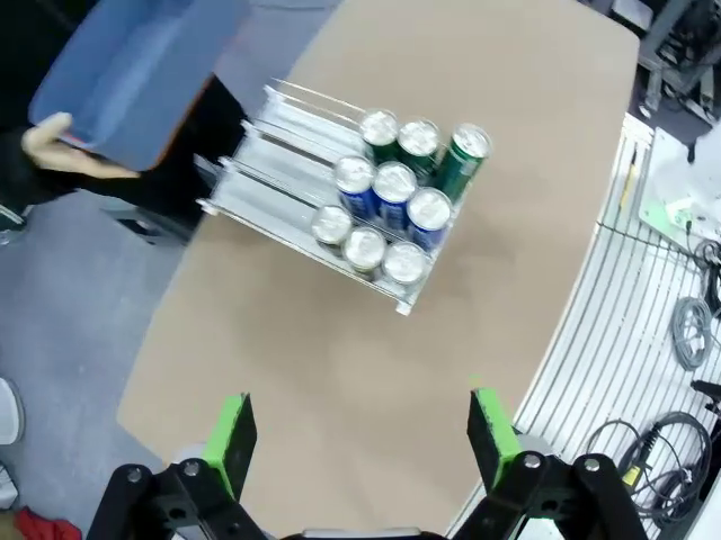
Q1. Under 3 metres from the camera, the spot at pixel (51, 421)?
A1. yes

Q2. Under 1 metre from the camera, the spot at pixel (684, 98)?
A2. no

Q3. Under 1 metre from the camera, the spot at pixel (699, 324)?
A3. yes

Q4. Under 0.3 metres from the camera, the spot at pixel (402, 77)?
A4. no

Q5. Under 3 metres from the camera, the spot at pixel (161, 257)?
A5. yes

